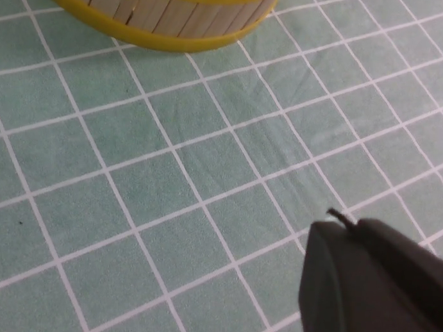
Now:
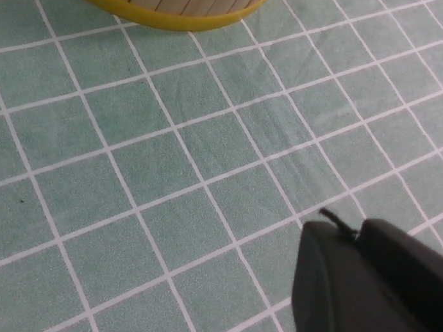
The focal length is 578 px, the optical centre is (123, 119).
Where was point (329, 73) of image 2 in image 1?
[325, 93]
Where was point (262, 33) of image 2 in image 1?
[258, 53]
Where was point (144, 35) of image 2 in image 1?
[142, 57]
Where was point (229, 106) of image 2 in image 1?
[226, 126]
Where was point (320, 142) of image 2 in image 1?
[317, 161]
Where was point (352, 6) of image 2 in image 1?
[347, 27]
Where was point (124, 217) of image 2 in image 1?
[122, 238]
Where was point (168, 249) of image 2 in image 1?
[167, 270]
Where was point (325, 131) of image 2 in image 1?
[322, 150]
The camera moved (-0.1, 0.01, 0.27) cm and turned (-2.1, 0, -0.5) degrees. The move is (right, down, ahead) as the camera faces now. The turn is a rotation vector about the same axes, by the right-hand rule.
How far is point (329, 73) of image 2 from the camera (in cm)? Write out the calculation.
In image 1: (325, 93)
Lens distortion: small
With the camera's turn undone = (325, 93) rotated by (2.1, 0, 0.5) degrees = (326, 73)
Disparity in x = 326 - 329 = -3 px, too small to triangulate
Depth ≈ 42.7 cm
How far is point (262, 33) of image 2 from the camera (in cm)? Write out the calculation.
In image 1: (258, 53)
Lens distortion: small
With the camera's turn undone = (258, 53) rotated by (2.1, 0, 0.5) degrees = (259, 33)
Disparity in x = 259 - 262 = -3 px, too small to triangulate
Depth ≈ 42.5 cm
